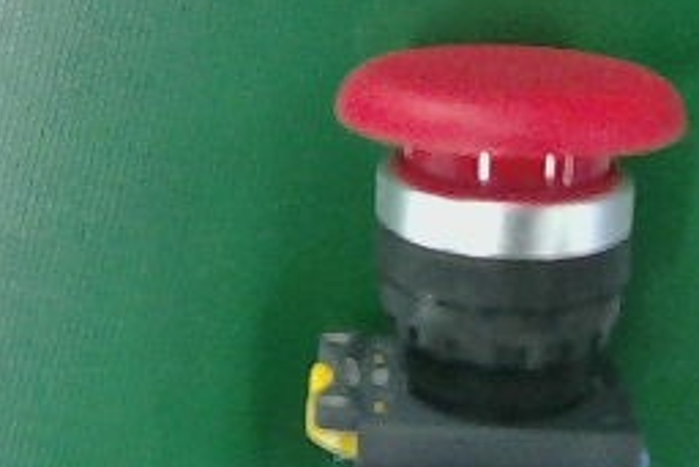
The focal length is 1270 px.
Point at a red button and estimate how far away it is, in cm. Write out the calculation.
Position in the image: (481, 118)
Edges: (336, 113), (682, 130)
Span in the image = √((682 - 336)² + (130 - 113)²) = 346 px
Real span ≈ 4.2 cm
Distance from the camera = focal length · real span / span in the image = 1270 · 4.2 / 346 = 15.4 cm
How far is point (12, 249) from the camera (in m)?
0.166
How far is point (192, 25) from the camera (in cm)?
16.3
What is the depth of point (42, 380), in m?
0.168
